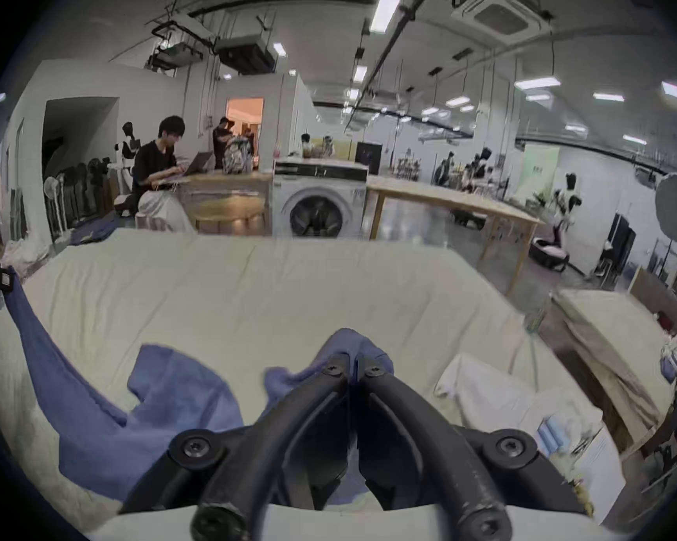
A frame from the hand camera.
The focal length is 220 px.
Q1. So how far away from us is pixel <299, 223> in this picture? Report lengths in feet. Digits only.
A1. 4.7

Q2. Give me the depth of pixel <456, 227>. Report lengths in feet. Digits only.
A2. 12.9

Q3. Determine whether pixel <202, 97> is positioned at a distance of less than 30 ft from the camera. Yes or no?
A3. yes

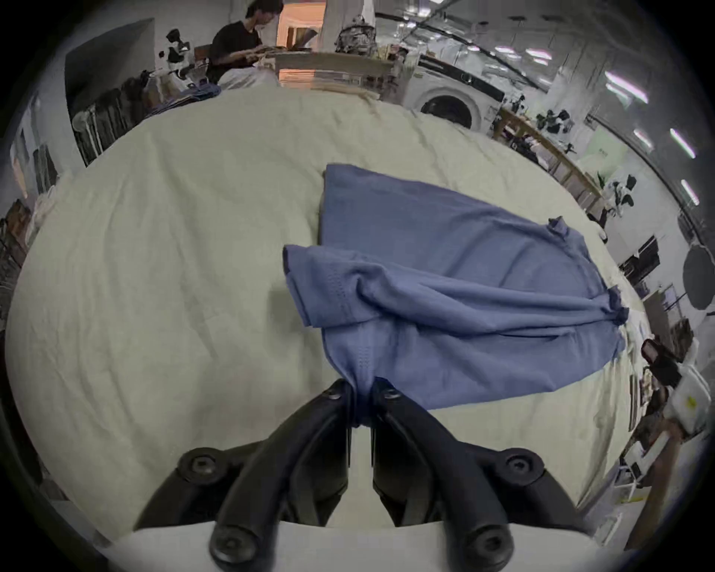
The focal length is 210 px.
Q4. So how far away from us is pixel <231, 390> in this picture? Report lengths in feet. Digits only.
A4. 0.4

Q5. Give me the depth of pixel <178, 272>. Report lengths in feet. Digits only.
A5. 0.5

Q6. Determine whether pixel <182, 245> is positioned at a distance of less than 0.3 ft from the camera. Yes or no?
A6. no

